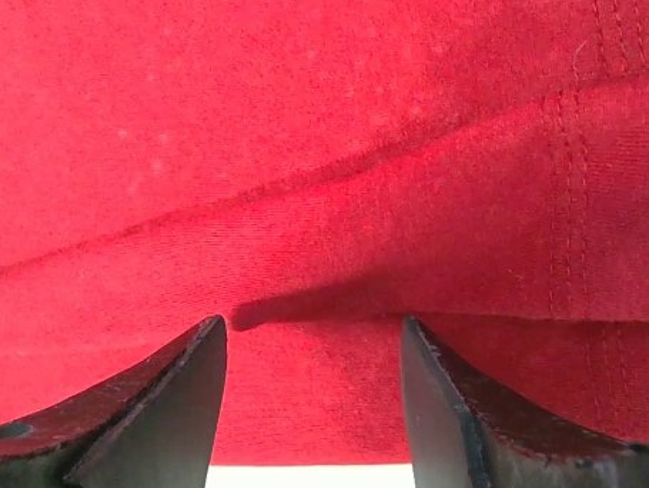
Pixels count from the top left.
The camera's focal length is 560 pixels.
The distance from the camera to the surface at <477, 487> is 3 inches.
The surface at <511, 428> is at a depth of 3 inches.
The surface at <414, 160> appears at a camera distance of 5 inches.
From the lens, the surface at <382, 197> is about 5 inches away.
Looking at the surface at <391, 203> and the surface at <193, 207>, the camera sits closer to the surface at <391, 203>.
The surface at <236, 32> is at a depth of 6 inches.
